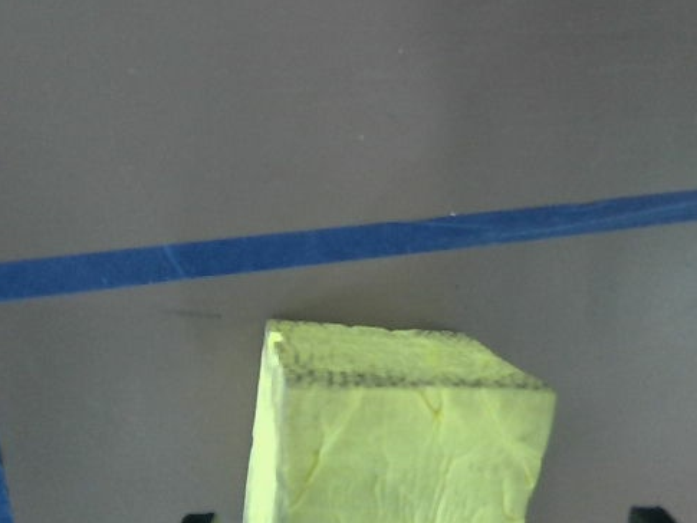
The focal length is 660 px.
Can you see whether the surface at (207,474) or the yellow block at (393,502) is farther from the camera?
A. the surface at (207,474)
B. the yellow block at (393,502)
A. the surface at (207,474)

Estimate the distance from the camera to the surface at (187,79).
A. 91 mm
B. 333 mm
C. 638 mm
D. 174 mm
D. 174 mm

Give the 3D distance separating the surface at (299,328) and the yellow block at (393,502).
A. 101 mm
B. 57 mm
B. 57 mm

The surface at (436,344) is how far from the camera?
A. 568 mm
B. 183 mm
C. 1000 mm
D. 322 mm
B. 183 mm

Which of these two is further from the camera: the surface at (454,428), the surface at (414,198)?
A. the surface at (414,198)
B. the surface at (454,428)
A. the surface at (414,198)

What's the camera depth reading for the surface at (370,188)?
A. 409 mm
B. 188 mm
B. 188 mm

